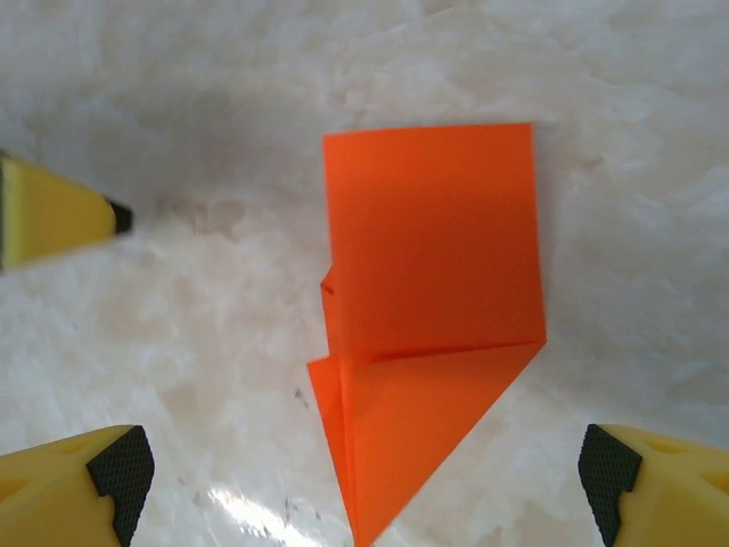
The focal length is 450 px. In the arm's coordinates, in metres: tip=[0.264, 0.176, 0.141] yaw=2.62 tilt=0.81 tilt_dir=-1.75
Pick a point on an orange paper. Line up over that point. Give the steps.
Orange paper: at (431, 287)
Spot straight below the gripper: (456, 431)
Gap right in the picture ≈ -0.004 m
Gap up in the picture ≈ 0.063 m
Picture right, in the arm's axes = (cos(yaw), sin(yaw)) = (cos(2.62), sin(2.62)) = (-0.867, 0.498)
Picture up, in the arm's axes = (-sin(yaw), cos(yaw)) = (-0.498, -0.867)
Move = gap right * picture right + gap up * picture up = -0.004 * (-0.867, 0.498) + 0.063 * (-0.498, -0.867) = (-0.028, -0.057) m
Target = tip + move = (0.264, 0.176) + (-0.028, -0.057) = (0.236, 0.119) m
Distance to move = sqrt((-0.028)^2 + (-0.057)^2) = 0.064 m
Lined up to begin with (within 0.02 m)? 0.064 >= 0.02, so no
